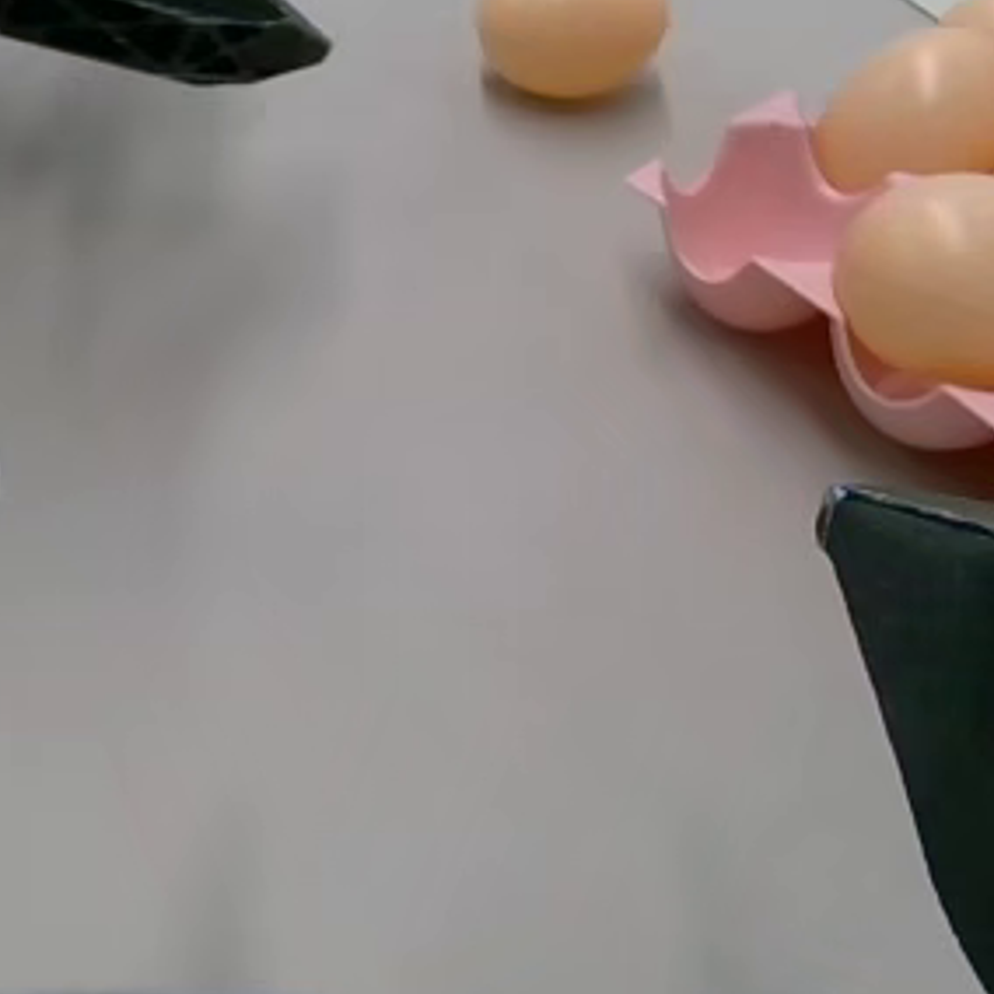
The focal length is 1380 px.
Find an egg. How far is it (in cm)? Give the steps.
Pixel: (572, 12)
Edge pixels: (477, 22), (670, 22)
Apparent size = 670 - 477 = 193 px
Physical size ≈ 4.8 cm
Distance from the camera = focal length · physical size / apparent size = 1380 · 4.8 / 193 = 34.3 cm
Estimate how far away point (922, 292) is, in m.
0.248
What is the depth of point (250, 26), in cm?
27.8
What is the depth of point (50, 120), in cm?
33.6
